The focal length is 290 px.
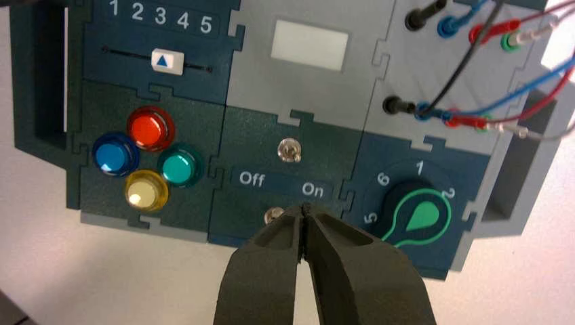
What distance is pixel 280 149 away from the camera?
8.34 inches

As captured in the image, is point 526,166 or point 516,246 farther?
point 516,246

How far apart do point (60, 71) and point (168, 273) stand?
0.231 metres

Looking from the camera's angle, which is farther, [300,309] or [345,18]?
[300,309]

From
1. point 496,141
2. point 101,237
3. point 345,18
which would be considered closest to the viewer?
point 345,18

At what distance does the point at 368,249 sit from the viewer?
0.086 metres

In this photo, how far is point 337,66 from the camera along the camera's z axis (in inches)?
7.85

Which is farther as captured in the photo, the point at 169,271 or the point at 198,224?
the point at 169,271

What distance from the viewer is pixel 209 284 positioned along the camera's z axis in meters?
0.332

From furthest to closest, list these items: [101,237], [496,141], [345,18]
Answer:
[101,237] > [496,141] > [345,18]

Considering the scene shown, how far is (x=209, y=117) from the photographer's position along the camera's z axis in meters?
0.206

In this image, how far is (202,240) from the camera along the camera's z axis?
229mm

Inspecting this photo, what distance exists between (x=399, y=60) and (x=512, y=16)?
3.18 inches

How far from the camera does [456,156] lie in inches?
8.47

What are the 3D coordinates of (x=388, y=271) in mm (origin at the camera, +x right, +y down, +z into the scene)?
(26, 29, 74)

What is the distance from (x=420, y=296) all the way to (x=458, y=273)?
1.079 ft

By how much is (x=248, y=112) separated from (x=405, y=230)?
0.141 meters

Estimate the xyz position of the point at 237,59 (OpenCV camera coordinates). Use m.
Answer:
(-0.033, -0.070, 0.197)

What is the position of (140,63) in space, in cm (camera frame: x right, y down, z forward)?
(-10.0, -6.7, 19.6)

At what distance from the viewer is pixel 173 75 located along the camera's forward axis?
7.82 inches

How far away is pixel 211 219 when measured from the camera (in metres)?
0.224

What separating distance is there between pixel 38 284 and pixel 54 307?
33 mm

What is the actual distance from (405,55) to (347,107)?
0.052 meters
